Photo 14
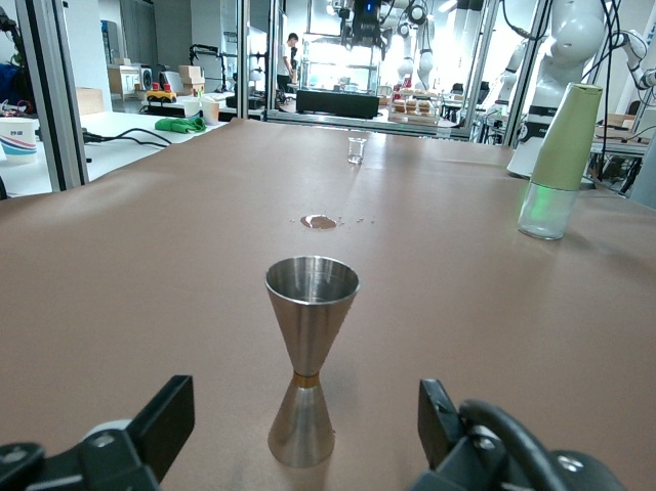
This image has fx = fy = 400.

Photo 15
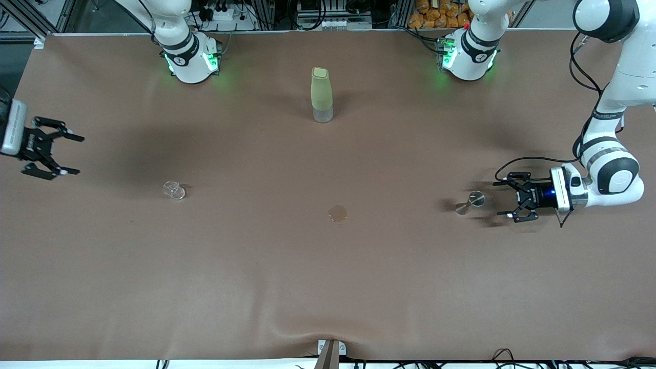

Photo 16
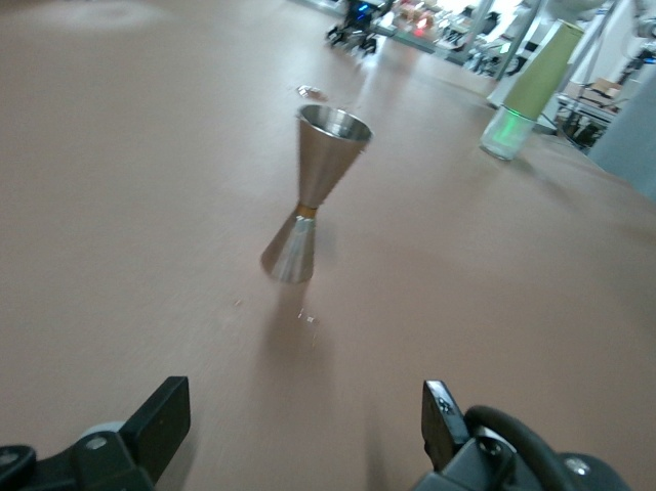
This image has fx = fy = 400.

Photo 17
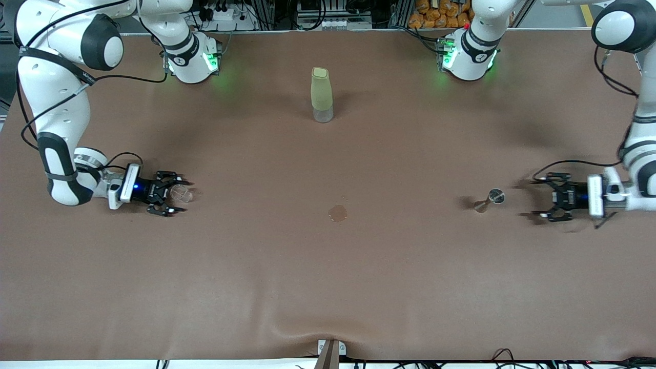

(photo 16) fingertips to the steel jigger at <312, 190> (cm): 13.5
